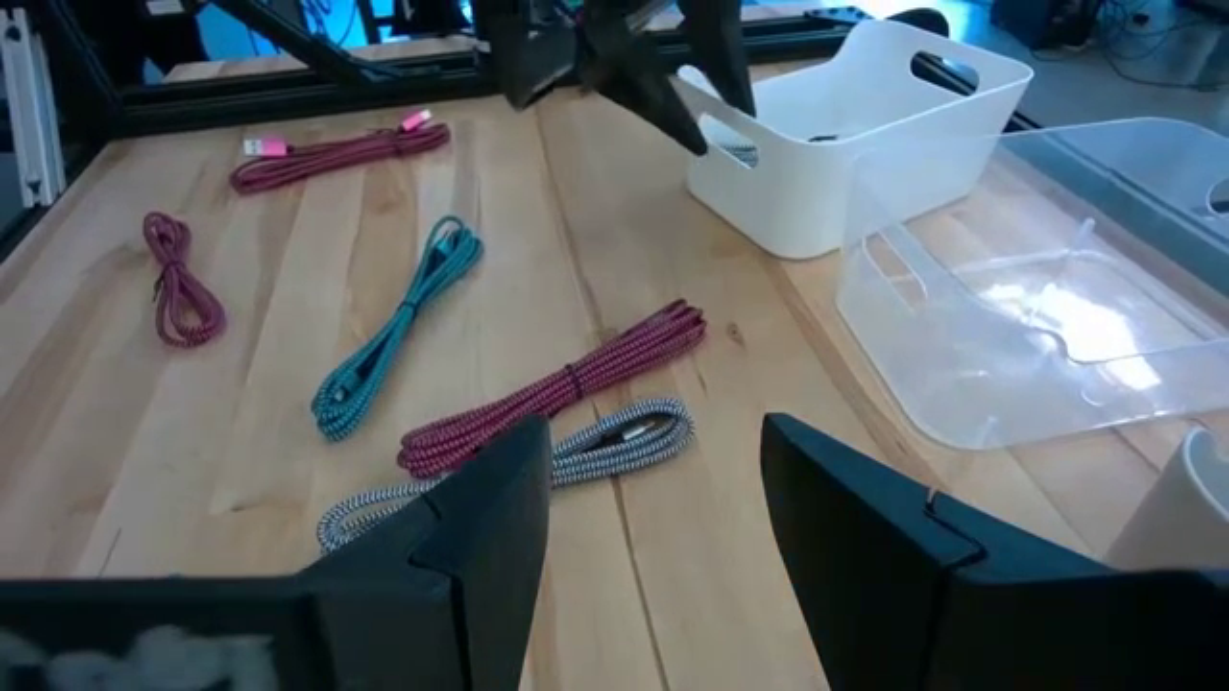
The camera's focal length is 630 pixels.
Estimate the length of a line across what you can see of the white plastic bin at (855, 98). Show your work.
Real size ≈ 20.9 cm
Opposite edges: (688, 177), (1023, 92)
Apparent size = √((1023 − 688)² + (177 − 92)²) = 346 px
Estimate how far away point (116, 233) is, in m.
0.43
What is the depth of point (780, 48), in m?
0.61
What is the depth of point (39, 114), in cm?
47.5
